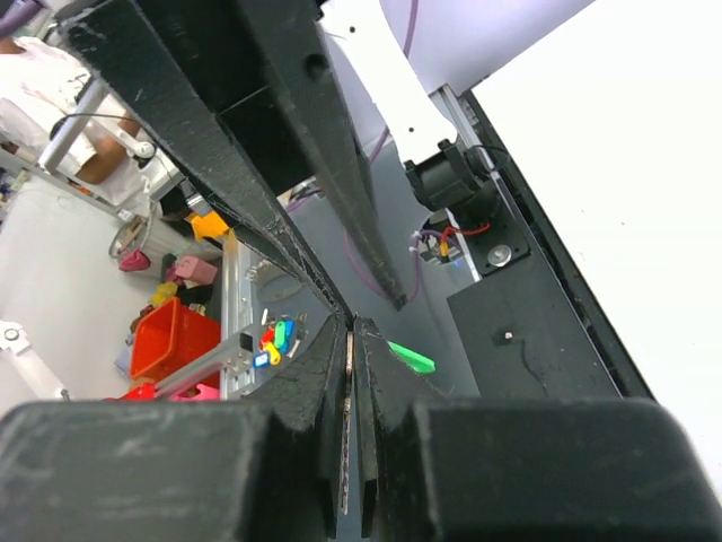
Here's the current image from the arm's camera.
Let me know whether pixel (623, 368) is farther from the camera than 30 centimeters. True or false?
True.
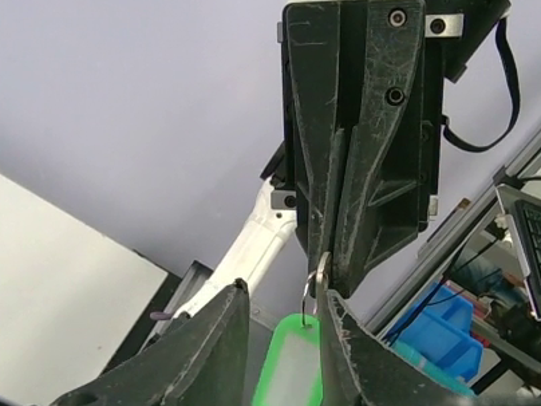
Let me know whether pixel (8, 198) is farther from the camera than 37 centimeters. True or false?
True.
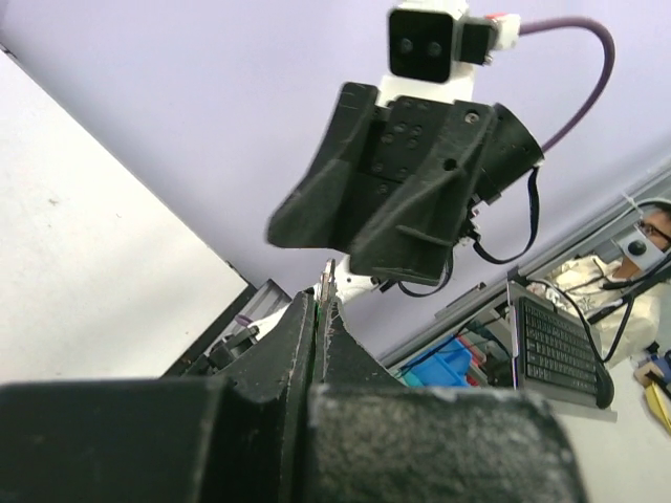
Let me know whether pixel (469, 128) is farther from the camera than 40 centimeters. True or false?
False.
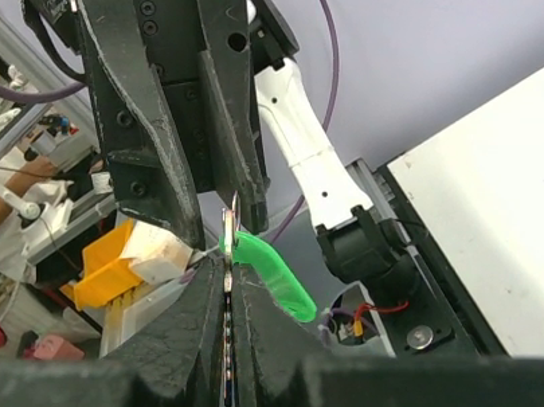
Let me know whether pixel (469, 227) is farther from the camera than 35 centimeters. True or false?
True.
